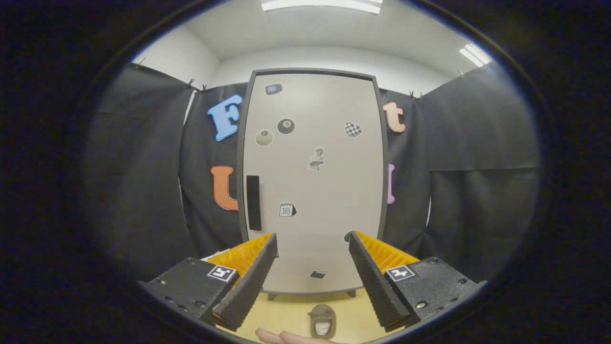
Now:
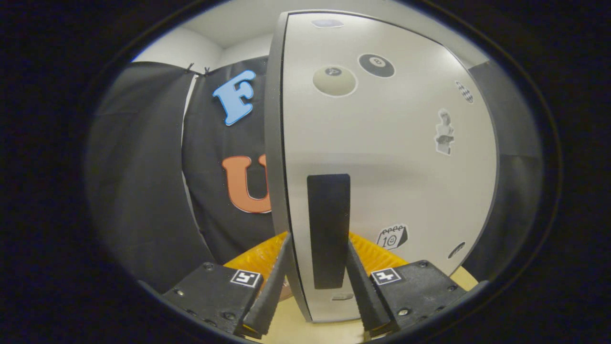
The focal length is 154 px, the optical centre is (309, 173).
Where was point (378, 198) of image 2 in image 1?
[277, 192]
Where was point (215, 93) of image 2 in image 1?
[209, 112]
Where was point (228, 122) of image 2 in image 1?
[218, 138]
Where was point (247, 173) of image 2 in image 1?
[229, 179]
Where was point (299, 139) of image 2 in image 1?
[246, 166]
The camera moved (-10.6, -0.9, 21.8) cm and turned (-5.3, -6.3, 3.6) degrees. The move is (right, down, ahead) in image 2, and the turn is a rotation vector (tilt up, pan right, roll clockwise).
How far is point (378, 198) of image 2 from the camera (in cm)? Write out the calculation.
Same point in image 1: (277, 192)
Lens distortion: too large to triangulate
Estimated depth ≈ 14.7 cm
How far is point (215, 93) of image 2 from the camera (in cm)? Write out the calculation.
Same point in image 1: (209, 112)
Lens distortion: too large to triangulate
Estimated depth ≈ 62.1 cm
